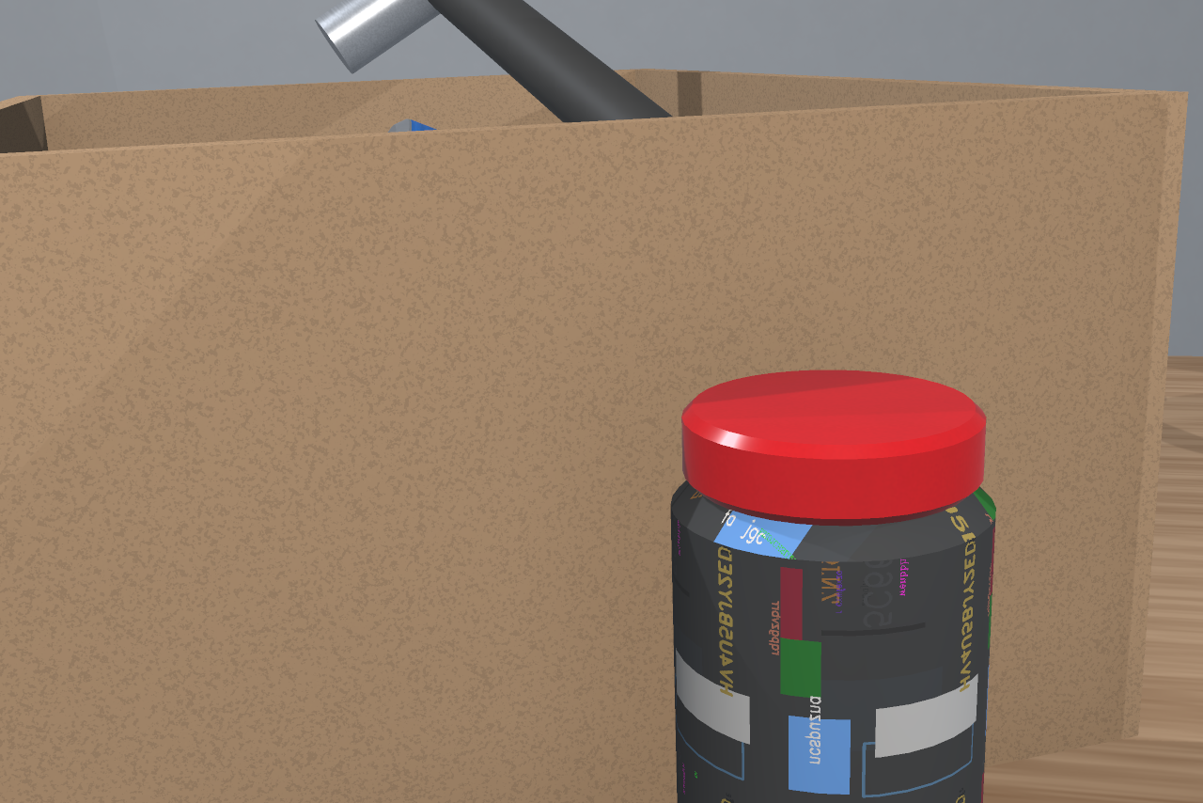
the jar located at (832, 591)–the point at (1020, 428) distance	114 mm
the jar located at (832, 591) camera distance	237 mm
depth to the point at (66, 682)	277 mm
closest to lens, the point at (1190, 59) or the point at (1020, 428)	The point at (1020, 428)
the point at (1190, 59) distance from the point at (765, 609)	3109 mm
depth at the point at (765, 609)	243 mm
camera-to-point at (396, 555) distance	291 mm
